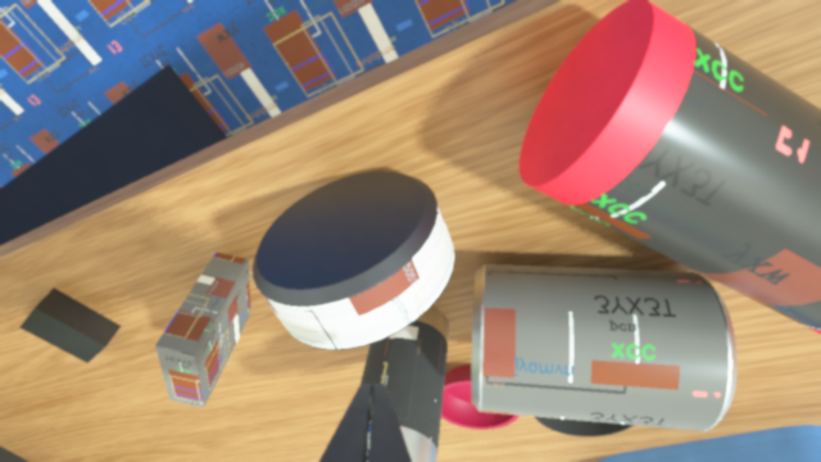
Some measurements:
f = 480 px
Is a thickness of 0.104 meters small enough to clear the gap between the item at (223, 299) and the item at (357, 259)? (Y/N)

N

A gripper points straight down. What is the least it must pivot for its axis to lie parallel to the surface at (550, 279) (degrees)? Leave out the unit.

13

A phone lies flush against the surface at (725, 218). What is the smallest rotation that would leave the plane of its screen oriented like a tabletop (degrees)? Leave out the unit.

0

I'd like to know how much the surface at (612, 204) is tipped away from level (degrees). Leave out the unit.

25

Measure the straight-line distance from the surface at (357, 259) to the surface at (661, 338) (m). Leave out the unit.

0.132

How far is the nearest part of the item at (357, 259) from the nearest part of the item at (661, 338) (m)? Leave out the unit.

0.022

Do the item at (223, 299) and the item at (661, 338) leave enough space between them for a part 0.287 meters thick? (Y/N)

N

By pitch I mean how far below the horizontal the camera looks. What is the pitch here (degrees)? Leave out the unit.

49

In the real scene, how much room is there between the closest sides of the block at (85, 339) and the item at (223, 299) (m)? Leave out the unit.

0.096

